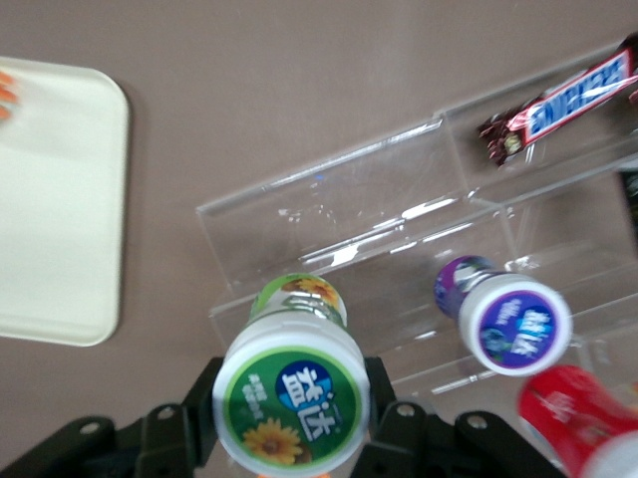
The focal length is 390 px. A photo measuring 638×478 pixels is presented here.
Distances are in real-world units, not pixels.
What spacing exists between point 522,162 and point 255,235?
0.26 meters

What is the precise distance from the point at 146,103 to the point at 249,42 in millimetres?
112

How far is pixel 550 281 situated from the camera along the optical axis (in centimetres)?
36.9

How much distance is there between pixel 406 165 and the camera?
359mm

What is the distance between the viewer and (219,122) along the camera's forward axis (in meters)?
0.36

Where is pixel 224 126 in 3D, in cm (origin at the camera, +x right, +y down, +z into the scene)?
(-9.2, -10.6, 35.8)

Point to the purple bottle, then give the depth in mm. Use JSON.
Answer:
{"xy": [503, 317], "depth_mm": 205}

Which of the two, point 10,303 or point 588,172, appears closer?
point 588,172

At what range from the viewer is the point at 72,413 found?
15.80 inches

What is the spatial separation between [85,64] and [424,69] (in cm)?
31.3

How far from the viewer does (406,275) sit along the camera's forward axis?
37.2 cm

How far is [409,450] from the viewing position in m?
0.08

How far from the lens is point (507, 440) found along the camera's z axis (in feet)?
0.30

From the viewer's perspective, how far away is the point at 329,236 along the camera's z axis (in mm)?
369

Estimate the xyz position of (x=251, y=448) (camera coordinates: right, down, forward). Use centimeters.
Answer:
(-2.4, 7.0, 12.7)

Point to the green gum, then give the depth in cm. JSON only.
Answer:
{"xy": [291, 393], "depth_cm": 12.3}

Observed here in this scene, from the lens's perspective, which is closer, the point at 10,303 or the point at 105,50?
the point at 105,50

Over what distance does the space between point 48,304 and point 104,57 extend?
0.815 ft

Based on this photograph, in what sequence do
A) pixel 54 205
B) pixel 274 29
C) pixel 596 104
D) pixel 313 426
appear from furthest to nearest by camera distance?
pixel 54 205, pixel 274 29, pixel 596 104, pixel 313 426
